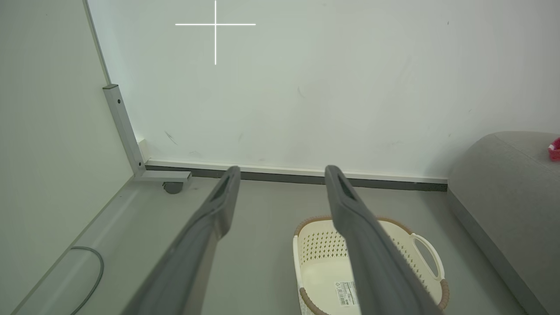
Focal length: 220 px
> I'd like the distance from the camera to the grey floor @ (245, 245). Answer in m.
0.586
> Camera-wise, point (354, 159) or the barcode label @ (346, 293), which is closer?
barcode label @ (346, 293)
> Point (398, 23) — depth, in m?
0.553
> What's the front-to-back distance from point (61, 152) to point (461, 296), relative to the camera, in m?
0.069
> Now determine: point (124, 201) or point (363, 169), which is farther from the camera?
point (363, 169)
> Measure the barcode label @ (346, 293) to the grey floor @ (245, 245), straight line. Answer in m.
0.276
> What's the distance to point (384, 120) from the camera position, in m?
0.699
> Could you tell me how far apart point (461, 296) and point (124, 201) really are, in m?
0.974
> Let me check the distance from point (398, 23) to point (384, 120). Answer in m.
0.280
